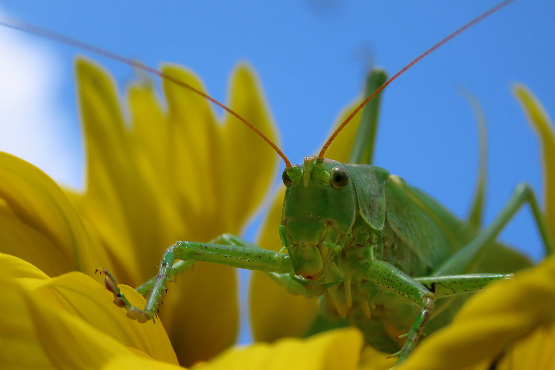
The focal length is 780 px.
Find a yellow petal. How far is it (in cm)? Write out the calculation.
Pixel: (203, 220)
Endpoints: (187, 71), (205, 359)
Apparent span = √((205 - 187)² + (359 - 71)²) = 289 px
Real span ≈ 3.6 cm
Depth = focal length × real span / apparent span = 780 × 3.6 / 289 = 9.7 cm
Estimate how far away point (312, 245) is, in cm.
7.8
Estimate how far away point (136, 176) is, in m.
0.094
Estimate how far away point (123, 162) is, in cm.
9.4
